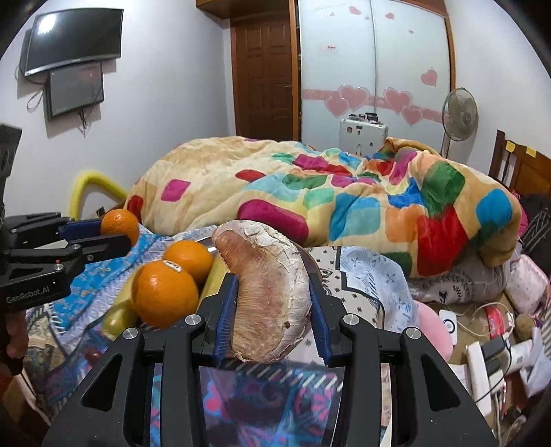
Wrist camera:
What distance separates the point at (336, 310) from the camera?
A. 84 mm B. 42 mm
A
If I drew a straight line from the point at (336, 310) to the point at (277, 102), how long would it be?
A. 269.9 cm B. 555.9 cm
A
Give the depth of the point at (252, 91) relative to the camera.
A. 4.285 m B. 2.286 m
B
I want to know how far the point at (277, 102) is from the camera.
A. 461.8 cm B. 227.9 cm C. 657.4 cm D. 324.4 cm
B
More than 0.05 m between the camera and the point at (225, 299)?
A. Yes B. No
A
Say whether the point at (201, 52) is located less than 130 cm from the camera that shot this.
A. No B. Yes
A
